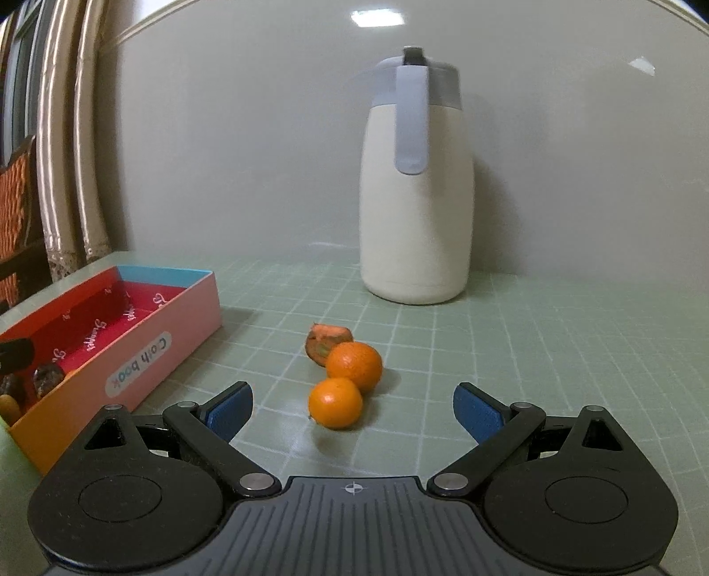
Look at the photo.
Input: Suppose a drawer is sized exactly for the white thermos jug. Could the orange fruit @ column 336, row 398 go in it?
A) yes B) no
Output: A) yes
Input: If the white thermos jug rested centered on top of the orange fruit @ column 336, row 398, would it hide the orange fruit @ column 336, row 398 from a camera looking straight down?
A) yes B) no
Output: A) yes
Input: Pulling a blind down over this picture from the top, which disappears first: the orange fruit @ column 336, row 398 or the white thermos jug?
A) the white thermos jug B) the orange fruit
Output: A) the white thermos jug
